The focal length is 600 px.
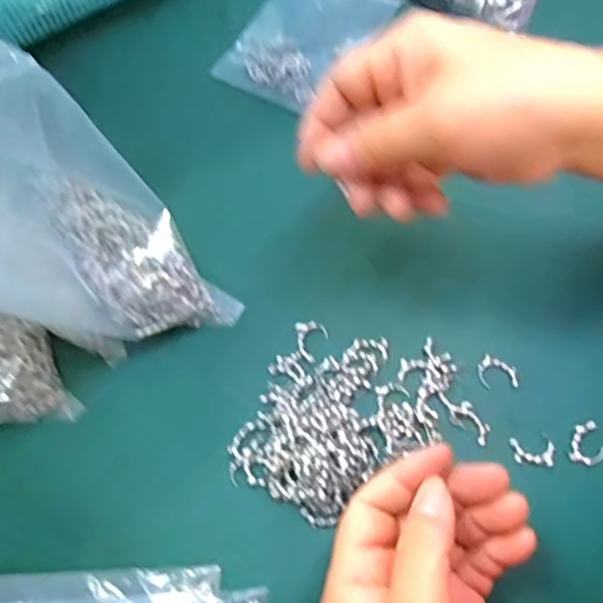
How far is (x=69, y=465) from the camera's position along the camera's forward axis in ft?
1.022

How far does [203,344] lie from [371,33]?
23.2 cm

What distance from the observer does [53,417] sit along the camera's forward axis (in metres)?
0.318

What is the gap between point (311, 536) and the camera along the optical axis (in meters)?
0.292

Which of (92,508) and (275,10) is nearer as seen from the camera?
(92,508)

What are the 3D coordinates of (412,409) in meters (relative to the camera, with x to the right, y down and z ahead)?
(0.057, 0.055, 0.302)

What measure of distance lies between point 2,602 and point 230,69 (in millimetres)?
318

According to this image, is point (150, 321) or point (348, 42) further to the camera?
point (348, 42)

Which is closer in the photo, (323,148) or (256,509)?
(323,148)

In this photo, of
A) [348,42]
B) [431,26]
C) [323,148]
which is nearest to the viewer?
[431,26]

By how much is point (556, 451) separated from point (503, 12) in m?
0.272

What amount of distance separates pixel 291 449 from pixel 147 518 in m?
0.076

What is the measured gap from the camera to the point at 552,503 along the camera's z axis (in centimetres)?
28.2

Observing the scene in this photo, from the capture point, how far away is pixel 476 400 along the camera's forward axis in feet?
0.998

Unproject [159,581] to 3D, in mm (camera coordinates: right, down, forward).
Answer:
(-64, 128, 282)

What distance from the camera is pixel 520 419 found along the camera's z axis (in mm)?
299

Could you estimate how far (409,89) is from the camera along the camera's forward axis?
243 mm

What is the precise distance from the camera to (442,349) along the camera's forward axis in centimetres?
31.4

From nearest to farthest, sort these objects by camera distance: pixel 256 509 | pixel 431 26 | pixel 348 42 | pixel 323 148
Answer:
pixel 431 26 < pixel 323 148 < pixel 256 509 < pixel 348 42

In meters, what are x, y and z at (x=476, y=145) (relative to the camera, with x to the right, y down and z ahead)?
(0.068, -0.061, 0.230)

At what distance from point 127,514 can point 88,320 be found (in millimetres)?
96

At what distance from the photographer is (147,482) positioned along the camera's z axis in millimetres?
302

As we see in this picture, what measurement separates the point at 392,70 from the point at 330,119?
3.6cm
